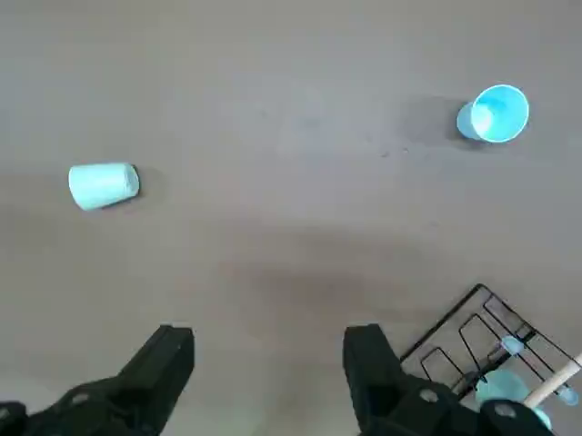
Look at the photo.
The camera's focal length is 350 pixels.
Query: For a two-finger grasp, how wide is the green IKEA cup at (103, 184) (centimeters)?
Result: 6.9
Query: depth of the green IKEA cup at (103, 184)
I need it in centimeters.
Result: 55.1
Query: What's the distance between the green IKEA cup at (103, 184) and the blue IKEA cup at (493, 113) (centimeters)?
Result: 61.4
